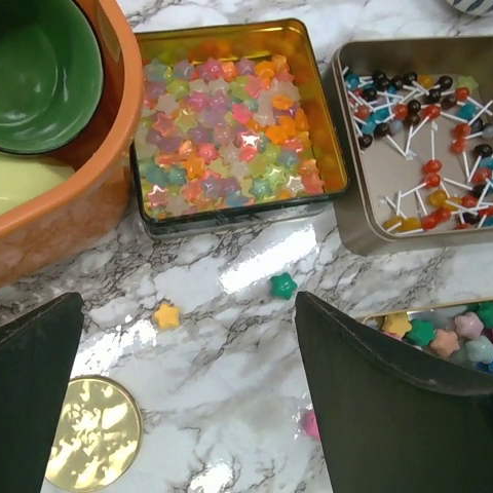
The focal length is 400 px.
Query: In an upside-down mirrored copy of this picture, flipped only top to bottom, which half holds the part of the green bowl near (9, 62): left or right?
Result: left
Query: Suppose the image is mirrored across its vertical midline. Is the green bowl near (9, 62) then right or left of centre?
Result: right
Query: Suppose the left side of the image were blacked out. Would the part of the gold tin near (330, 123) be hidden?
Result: no
